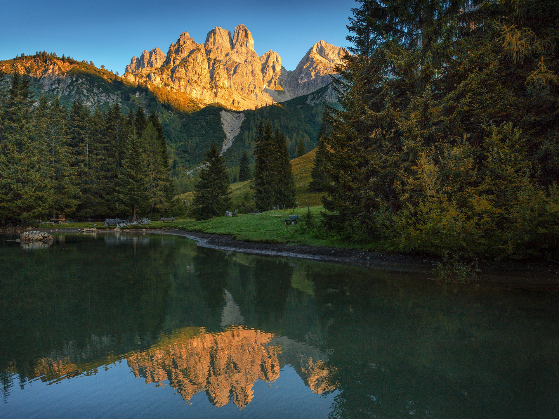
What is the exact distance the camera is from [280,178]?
58.9 m

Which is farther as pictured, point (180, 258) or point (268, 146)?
point (268, 146)

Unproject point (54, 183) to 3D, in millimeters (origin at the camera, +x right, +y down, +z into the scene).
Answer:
(-39547, -4509, 53057)

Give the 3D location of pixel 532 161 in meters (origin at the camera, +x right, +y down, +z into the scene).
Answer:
(12.49, -2.39, 16.12)

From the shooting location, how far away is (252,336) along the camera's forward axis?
8.64m

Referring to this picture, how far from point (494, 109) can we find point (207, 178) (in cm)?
4270

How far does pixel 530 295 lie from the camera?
12177 millimetres

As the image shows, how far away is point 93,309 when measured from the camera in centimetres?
1071

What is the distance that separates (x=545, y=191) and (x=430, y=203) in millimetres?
5408

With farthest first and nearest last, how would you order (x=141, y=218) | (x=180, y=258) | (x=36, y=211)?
(x=141, y=218), (x=36, y=211), (x=180, y=258)

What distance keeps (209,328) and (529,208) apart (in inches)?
562

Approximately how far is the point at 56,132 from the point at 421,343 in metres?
72.3

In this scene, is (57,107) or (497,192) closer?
(497,192)

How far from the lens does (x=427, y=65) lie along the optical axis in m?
18.3

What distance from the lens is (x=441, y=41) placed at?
18.5 metres

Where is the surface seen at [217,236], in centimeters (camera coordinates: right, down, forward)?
(-738, 323, 3651)

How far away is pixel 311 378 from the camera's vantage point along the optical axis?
642 cm

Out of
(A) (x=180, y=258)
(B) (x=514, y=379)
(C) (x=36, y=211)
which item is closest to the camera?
(B) (x=514, y=379)

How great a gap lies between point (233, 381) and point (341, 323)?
4.38 m

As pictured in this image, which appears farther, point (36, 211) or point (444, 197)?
point (36, 211)

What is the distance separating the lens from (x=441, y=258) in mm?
18165

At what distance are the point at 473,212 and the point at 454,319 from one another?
711 centimetres

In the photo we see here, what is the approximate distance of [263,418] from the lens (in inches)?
202
